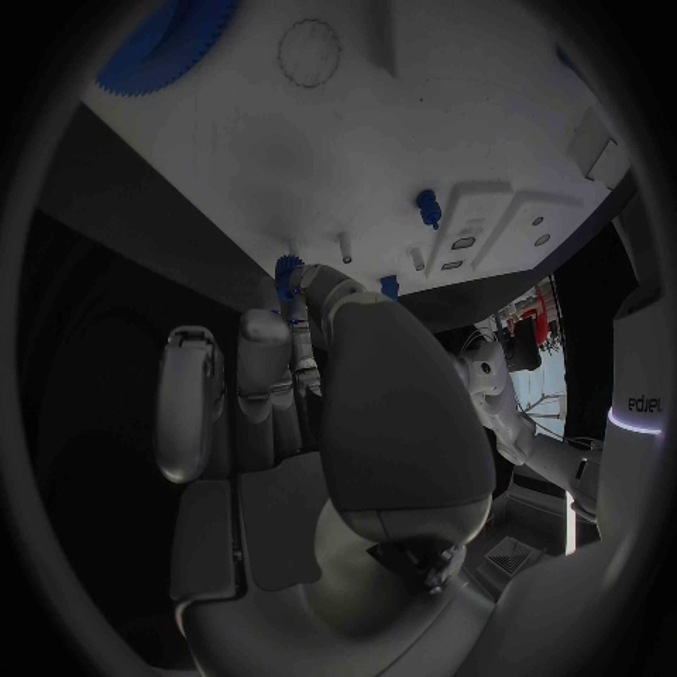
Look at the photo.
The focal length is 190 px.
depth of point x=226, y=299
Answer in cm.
20.9 cm
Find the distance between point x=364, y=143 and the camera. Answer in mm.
76 mm
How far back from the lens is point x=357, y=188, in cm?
10.2 cm
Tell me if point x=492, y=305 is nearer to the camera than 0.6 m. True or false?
true
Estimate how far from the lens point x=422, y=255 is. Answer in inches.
7.0 in
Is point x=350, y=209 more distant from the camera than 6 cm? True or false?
true
